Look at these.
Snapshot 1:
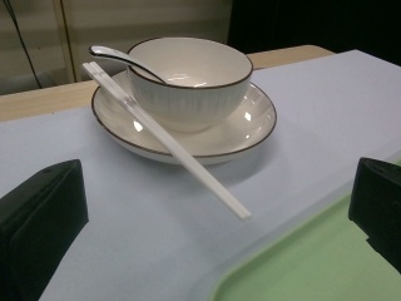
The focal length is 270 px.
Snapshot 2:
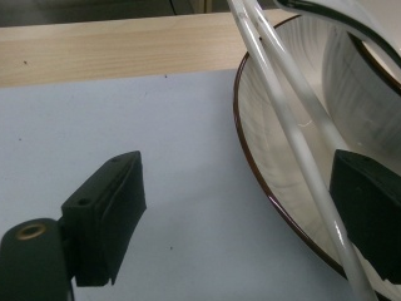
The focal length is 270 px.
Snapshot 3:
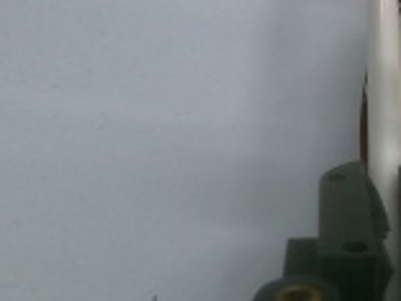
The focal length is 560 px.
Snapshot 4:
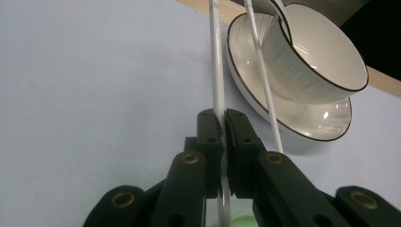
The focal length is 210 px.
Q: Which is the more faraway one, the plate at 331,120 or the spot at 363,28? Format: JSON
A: {"estimate": "spot at 363,28"}
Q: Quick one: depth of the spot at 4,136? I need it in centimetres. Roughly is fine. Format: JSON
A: {"estimate_cm": 13}
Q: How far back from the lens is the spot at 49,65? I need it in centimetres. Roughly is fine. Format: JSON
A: {"estimate_cm": 16}
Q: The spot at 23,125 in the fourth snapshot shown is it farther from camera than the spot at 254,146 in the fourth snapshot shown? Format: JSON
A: {"estimate": true}
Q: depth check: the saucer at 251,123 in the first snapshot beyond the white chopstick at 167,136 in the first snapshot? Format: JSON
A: {"estimate": true}
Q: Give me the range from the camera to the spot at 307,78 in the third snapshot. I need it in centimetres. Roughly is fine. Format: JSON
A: {"estimate_cm": 15}
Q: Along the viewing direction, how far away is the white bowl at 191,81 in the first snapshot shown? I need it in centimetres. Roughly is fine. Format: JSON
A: {"estimate_cm": 29}
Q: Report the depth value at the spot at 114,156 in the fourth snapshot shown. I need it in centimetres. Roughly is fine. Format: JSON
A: {"estimate_cm": 15}
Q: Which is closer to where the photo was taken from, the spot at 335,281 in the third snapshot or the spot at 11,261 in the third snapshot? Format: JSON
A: {"estimate": "spot at 335,281 in the third snapshot"}
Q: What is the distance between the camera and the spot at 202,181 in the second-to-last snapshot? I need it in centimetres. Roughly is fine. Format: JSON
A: {"estimate_cm": 13}
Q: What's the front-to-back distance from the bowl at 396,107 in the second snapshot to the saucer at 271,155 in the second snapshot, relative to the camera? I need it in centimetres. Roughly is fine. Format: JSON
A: {"estimate_cm": 6}
